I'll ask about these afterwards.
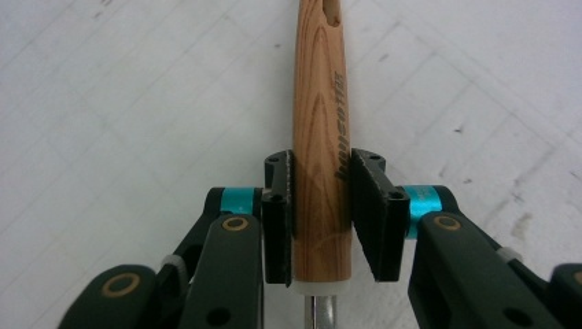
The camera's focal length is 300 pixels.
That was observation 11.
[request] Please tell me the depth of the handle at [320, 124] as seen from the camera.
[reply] 9.4 cm
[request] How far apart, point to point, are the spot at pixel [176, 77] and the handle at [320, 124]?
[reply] 7.5 cm
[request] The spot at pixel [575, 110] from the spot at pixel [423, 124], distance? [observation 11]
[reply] 5.9 cm
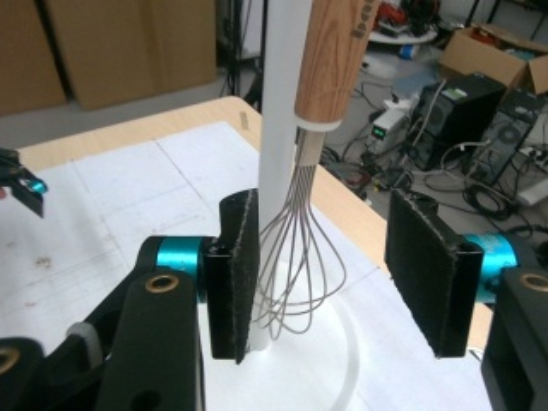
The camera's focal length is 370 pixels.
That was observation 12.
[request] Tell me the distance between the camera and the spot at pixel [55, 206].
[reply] 50.0 cm
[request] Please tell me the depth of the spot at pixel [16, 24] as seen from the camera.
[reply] 152.2 cm
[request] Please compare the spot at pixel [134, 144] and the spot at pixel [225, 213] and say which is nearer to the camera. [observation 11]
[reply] The spot at pixel [225, 213]
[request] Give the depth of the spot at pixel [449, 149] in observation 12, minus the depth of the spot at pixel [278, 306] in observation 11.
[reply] 157.0 cm
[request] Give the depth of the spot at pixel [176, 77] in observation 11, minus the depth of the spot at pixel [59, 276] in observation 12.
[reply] -29.0 cm
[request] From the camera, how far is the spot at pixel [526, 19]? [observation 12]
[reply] 281.2 cm
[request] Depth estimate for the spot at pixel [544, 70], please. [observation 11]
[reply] 11.9 cm
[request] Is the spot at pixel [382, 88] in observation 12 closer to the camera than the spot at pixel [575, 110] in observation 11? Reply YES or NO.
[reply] NO
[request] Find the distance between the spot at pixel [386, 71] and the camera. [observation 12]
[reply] 264.6 cm
